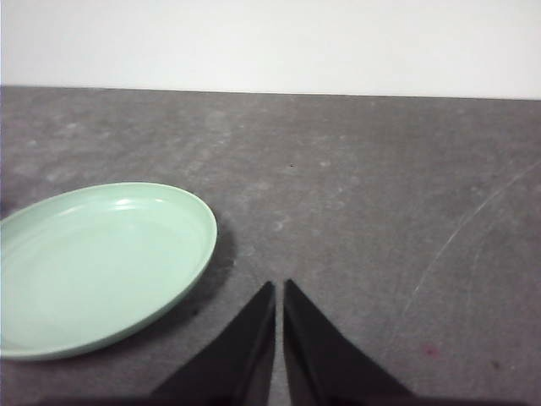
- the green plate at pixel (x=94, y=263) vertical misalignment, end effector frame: down 0.090 metres
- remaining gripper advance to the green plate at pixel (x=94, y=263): 0.174 metres
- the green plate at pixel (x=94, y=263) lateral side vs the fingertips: left
